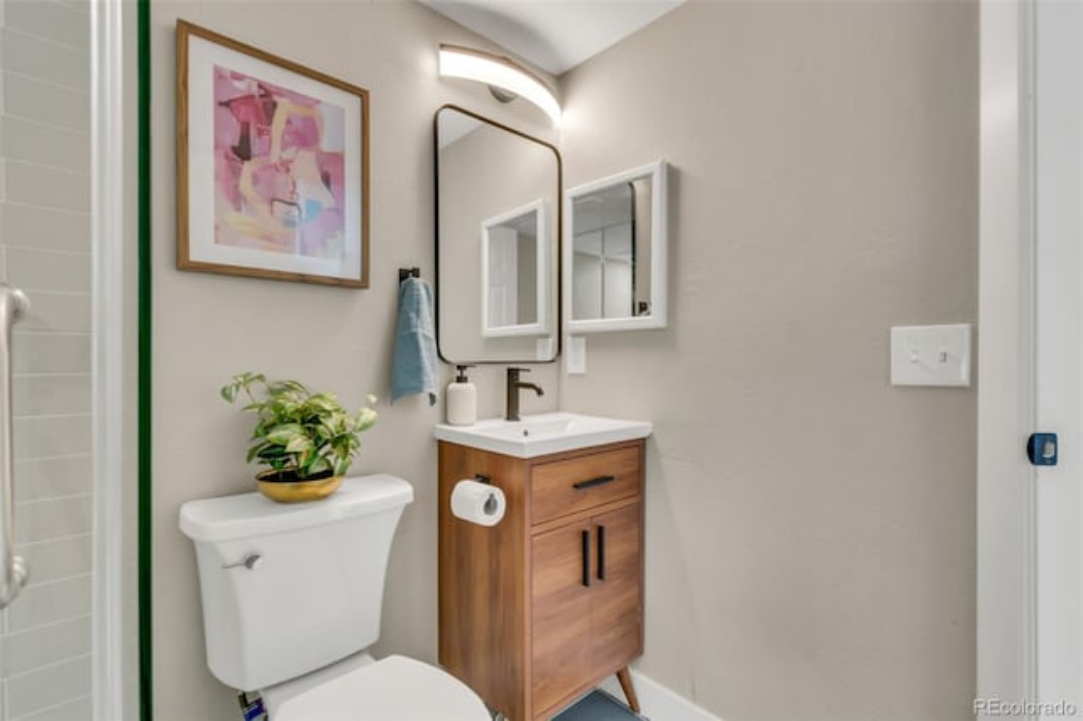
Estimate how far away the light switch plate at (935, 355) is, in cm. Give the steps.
Opposite edges: (889, 355), (971, 355)
Actual span ≈ 17.9 cm
Span in pixels = 971 - 889 = 82 px
Focal length ≈ 510 px
Depth = focal length · actual span / span in pixels = 510 · 17.9 / 82 = 111.3 cm
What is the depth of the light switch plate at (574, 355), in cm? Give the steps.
Opposite edges: (575, 336), (576, 375)
Actual span ≈ 14.8 cm
Span in pixels = √((576 - 575)² + (375 - 336)²) = 39 px
Depth = focal length · actual span / span in pixels = 510 · 14.8 / 39 = 193.5 cm
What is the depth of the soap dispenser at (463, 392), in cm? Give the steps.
Opposite edges: (461, 365), (460, 425)
Actual span ≈ 19.1 cm
Span in pixels = √((461 - 460)² + (425 - 365)²) = 60 px
Depth = focal length · actual span / span in pixels = 510 · 19.1 / 60 = 162.3 cm
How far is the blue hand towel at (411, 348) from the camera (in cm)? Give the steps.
Opposite edges: (413, 276), (413, 396)
Actual span ≈ 35.2 cm
Span in pixels = 396 - 276 = 120 px
Depth = focal length · actual span / span in pixels = 510 · 35.2 / 120 = 149.6 cm
